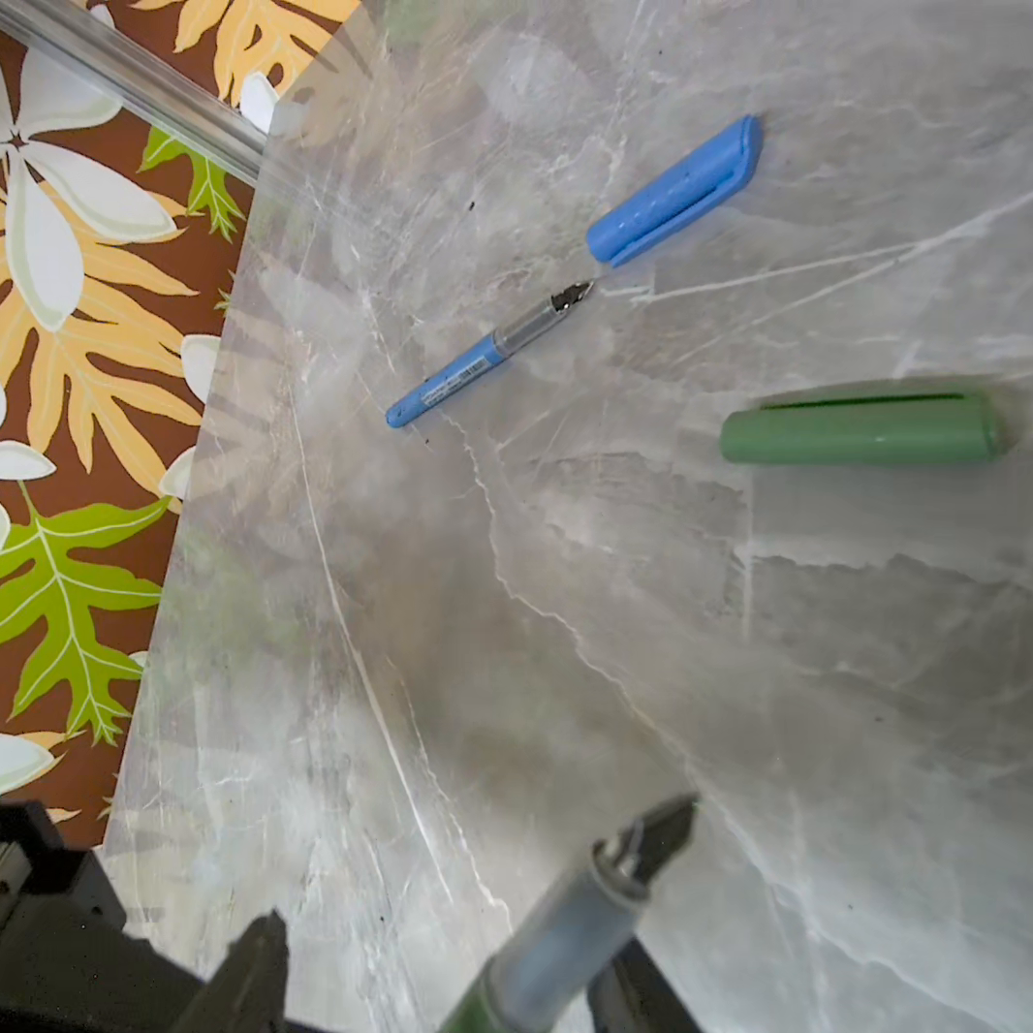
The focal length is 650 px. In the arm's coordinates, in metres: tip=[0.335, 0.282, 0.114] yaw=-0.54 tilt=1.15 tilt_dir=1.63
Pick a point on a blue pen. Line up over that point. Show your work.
Blue pen: at (490, 355)
Spot straight below the gripper: (770, 922)
Offset right in the image ≈ -0.070 m
Offset up in the image ≈ 0.193 m
Image right, in the arm's axes = (cos(yaw), sin(yaw)) = (cos(-0.54), sin(-0.54)) = (0.858, -0.514)
Image up, in the arm's axes = (-sin(yaw), cos(yaw)) = (0.514, 0.858)
Move = offset right × image right + offset up × image up = -0.070 × (0.858, -0.514) + 0.193 × (0.514, 0.858) = (0.039, 0.202) m
Target = tip + move = (0.335, 0.282) + (0.039, 0.202) = (0.374, 0.484) m
Length of the move = √(0.039² + 0.202²) = 0.206 m
Lined up already (within 0.02 m)? 0.206 ≥ 0.02, so no
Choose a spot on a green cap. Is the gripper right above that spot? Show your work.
Green cap: at (862, 430)
Spot straight below the gripper: (770, 922)
Offset right in the image ≈ 0.047 m
Offset up in the image ≈ 0.099 m
Image right, in the arm's axes = (cos(yaw), sin(yaw)) = (cos(-0.54), sin(-0.54)) = (0.858, -0.514)
Image up, in the arm's axes = (-sin(yaw), cos(yaw)) = (0.514, 0.858)
Move = offset right × image right + offset up × image up = 0.047 × (0.858, -0.514) + 0.099 × (0.514, 0.858) = (0.091, 0.061) m
Target = tip + move = (0.335, 0.282) + (0.091, 0.061) = (0.426, 0.343) m
Length of the move = √(0.091² + 0.061²) = 0.110 m
Lined up (within 0.02 m)? 0.110 ≥ 0.02, so no
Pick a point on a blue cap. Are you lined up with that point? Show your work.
Blue cap: at (676, 194)
Spot straight below the gripper: (770, 922)
Offset right in the image ≈ 0.016 m, ignoring height (the point only appears left of the landing spot because of the viewpoint)
Offset up in the image ≈ 0.196 m
Image right, in the arm's axes = (cos(yaw), sin(yaw)) = (cos(-0.54), sin(-0.54)) = (0.858, -0.514)
Image up, in the arm's axes = (-sin(yaw), cos(yaw)) = (0.514, 0.858)
Move = offset right × image right + offset up × image up = 0.016 × (0.858, -0.514) + 0.196 × (0.514, 0.858) = (0.114, 0.160) m
Target = tip + move = (0.335, 0.282) + (0.114, 0.160) = (0.449, 0.442) m
Length of the move = √(0.114² + 0.160²) = 0.196 m
Lined up (within 0.02 m)? 0.196 ≥ 0.02, so no
